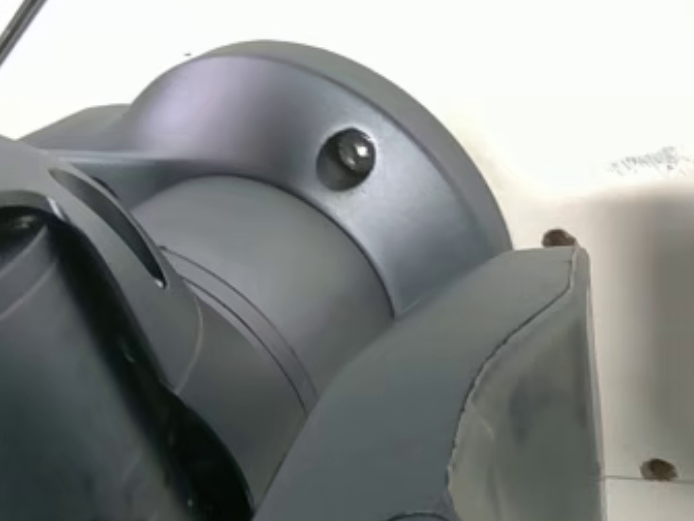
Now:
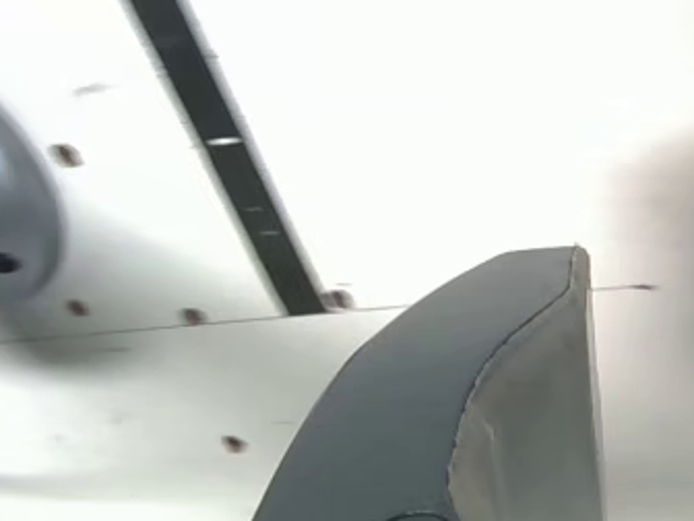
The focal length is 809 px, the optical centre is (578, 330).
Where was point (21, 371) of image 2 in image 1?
hidden
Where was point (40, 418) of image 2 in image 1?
out of view
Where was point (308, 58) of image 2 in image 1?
out of view
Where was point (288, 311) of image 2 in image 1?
out of view
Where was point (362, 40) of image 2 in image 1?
out of view
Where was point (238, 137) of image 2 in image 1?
out of view
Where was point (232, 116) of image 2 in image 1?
out of view
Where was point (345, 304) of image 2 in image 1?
out of view
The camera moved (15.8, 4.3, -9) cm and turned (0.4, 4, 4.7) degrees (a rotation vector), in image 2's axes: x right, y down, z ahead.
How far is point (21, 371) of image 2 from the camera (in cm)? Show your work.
Same point in image 1: hidden, so can't triangulate
Depth ≈ 34.5 cm
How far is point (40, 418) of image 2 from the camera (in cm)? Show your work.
Same point in image 1: out of view, so can't triangulate
Depth ≈ 36.2 cm
